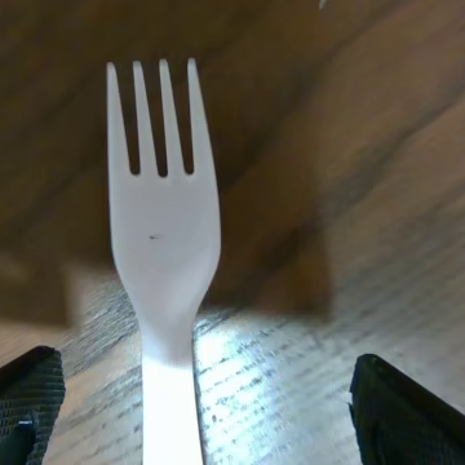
is the white handle located at column 172, row 446 within 1.7 centimetres of the gripper axis? (yes/no)
No
Down or up in the picture: which way must the fork located at column 163, row 207 go to end up at the white handle located at column 172, row 446?
Down
If we drive the gripper forward 1 centimetre, do the fingertips go past the point where they'd be even with the fork located at column 163, row 207? (yes/no)
No
